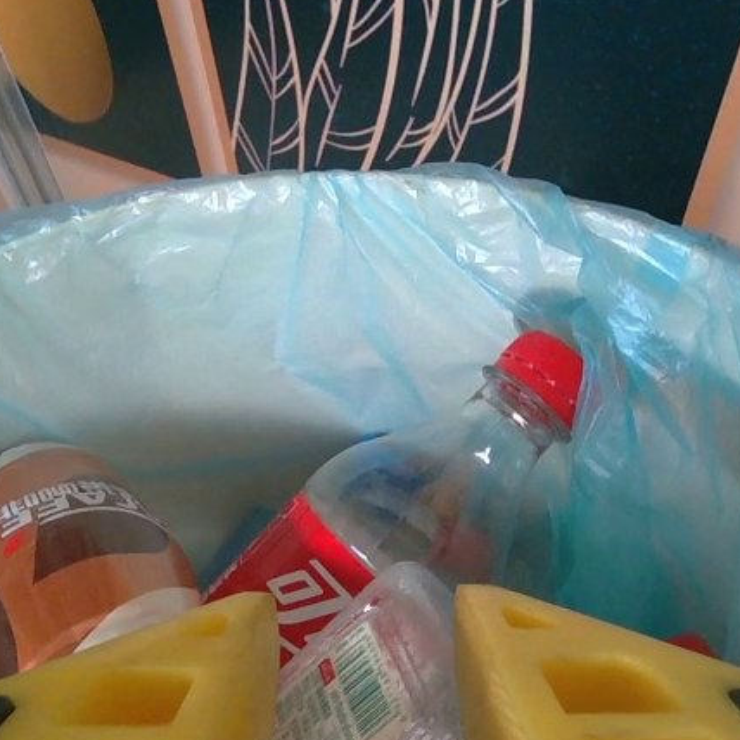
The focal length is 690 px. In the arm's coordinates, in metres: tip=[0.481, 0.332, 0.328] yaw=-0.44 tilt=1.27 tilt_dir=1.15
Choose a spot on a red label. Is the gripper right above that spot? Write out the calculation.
Red label: at (312, 573)
Where the gripper would land: (377, 738)
Gap right in the image ≈ -0.016 m
Gap up in the image ≈ 0.046 m
Image right, in the arm's axes = (cos(yaw), sin(yaw)) = (cos(-0.44), sin(-0.44)) = (0.905, -0.426)
Image up, in the arm's axes = (-sin(yaw), cos(yaw)) = (0.426, 0.905)
Move = gap right × image right + gap up × image up = -0.016 × (0.905, -0.426) + 0.046 × (0.426, 0.905) = (0.005, 0.048) m
New position = tip + move = (0.481, 0.332) + (0.005, 0.048) = (0.486, 0.380) m
Length of the move = √(0.005² + 0.048²) = 0.048 m
Lined up (within 0.02 m)? 0.048 ≥ 0.02, so no
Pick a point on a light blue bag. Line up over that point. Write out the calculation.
Light blue bag: at (208, 334)
Where the gripper would land: (377, 738)
Gap right in the image ≈ -0.049 m
Gap up in the image ≈ 0.121 m
Image right, in the arm's axes = (cos(yaw), sin(yaw)) = (cos(-0.44), sin(-0.44)) = (0.905, -0.426)
Image up, in the arm's axes = (-sin(yaw), cos(yaw)) = (0.426, 0.905)
Move = gap right × image right + gap up × image up = -0.049 × (0.905, -0.426) + 0.121 × (0.426, 0.905) = (0.007, 0.130) m
New position = tip + move = (0.481, 0.332) + (0.007, 0.130) = (0.488, 0.462) m
Length of the move = √(0.007² + 0.130²) = 0.130 m
Lined up already (within 0.02 m)? 0.130 ≥ 0.02, so no
